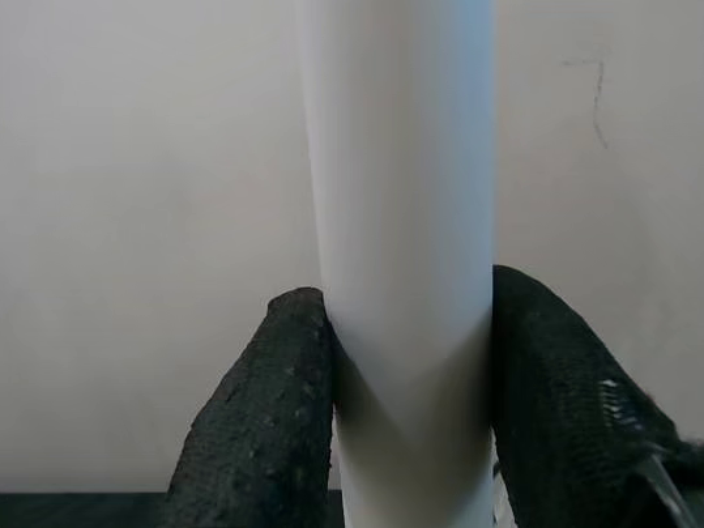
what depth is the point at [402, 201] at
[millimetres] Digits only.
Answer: 72
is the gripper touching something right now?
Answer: yes, it's holding something
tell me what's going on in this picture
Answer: two dark, rough-textured gripper fingers are pinching a smooth white cylinder that stands upright in the view. behind it is a plain pale surface with a thin dark mark toward the upper right. there's a dark strip along the bottom edge.
